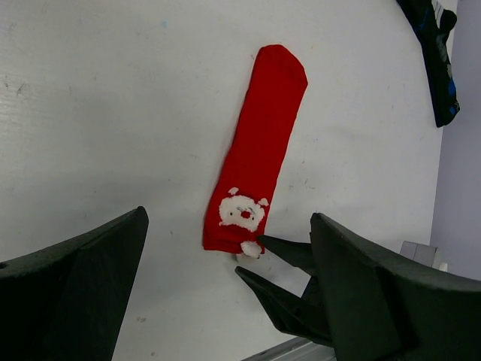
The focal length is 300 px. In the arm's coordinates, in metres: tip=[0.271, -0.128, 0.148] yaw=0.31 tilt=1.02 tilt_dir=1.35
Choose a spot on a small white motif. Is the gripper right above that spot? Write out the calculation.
Small white motif: at (239, 210)
Spot straight below the gripper: (131, 194)
Gap right in the image: about 0.112 m
Gap up in the image: about -0.023 m
Image right, in the arm's axes = (cos(yaw), sin(yaw)) = (cos(0.31), sin(0.31)) = (0.952, 0.305)
Image up, in the arm's axes = (-sin(yaw), cos(yaw)) = (-0.305, 0.952)
Move = gap right * image right + gap up * image up = 0.112 * (0.952, 0.305) + (-0.023) * (-0.305, 0.952) = (0.114, 0.012) m
Goal = tip + move = (0.271, -0.128) + (0.114, 0.012) = (0.385, -0.116) m
Length of the move = sqrt(0.114^2 + 0.012^2) = 0.115 m
Lined up (within 0.02 m)? 0.115 >= 0.02, so no
